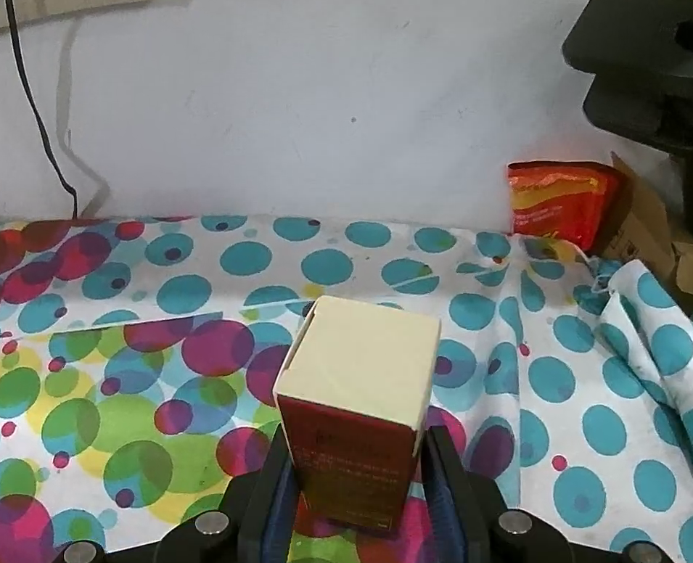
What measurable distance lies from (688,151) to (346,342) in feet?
0.588

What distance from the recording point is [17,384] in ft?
0.457

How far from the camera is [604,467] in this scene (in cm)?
14.1

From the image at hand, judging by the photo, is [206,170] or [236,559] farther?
[206,170]

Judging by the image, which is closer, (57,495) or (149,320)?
(57,495)

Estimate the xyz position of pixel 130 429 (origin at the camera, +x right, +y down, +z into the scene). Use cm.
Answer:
(-7.5, 4.9, 13.5)

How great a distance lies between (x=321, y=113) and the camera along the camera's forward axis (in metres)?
0.205

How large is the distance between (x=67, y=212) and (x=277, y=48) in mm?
146

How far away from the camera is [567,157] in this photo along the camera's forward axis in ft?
0.744

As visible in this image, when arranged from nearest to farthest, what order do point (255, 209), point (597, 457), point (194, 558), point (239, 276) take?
point (194, 558), point (597, 457), point (239, 276), point (255, 209)

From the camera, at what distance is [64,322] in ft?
0.544

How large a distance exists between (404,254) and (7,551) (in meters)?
0.215

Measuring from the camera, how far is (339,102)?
20.2cm

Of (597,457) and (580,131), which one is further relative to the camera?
(580,131)

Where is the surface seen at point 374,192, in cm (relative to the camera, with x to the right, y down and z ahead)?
(1.5, -4.8, 23.7)

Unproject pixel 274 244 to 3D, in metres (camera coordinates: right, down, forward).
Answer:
(-0.035, -0.018, 0.218)

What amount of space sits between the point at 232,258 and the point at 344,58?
10.7 cm

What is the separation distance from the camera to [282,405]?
8.1 cm

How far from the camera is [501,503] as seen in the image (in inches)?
3.11

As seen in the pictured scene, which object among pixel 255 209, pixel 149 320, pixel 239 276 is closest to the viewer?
pixel 149 320

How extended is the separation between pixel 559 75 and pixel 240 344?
203mm

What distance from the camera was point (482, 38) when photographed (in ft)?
0.603
